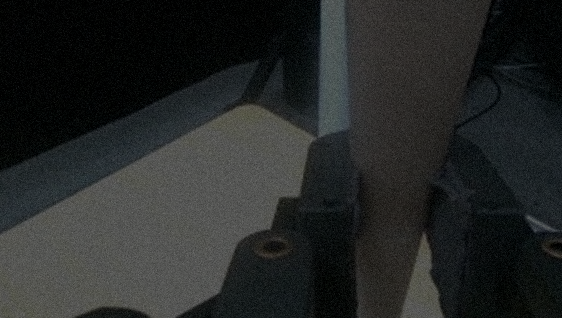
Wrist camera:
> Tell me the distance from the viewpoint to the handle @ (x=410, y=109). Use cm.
7.4
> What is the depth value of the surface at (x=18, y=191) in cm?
147.0
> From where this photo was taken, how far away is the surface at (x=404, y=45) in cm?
6.8
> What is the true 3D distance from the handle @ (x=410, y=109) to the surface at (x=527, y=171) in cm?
145.7
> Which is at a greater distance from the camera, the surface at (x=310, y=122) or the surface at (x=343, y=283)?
surface at (x=310, y=122)
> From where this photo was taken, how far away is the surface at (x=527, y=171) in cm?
134.5
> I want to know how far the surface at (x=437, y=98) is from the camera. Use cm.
7.3
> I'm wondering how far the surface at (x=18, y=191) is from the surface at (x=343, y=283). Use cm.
158.0
